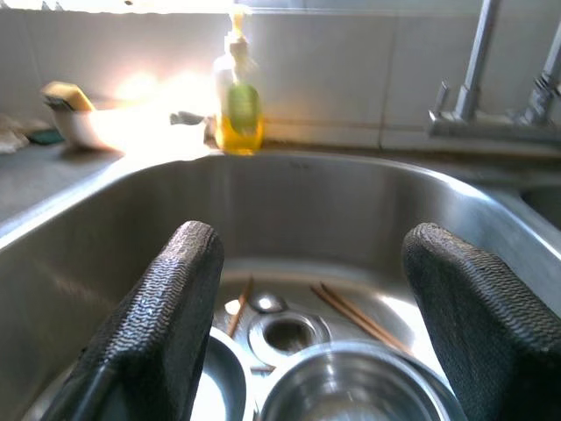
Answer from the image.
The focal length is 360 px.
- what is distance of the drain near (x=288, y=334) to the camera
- 480 mm
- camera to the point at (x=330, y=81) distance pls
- 531 mm
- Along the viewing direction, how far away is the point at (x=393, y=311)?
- 506 mm
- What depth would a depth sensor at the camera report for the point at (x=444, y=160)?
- 514 mm
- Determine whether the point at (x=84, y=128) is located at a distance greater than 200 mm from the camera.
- yes
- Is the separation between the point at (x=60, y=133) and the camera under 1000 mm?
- yes
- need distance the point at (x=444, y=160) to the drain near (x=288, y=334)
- 332 mm
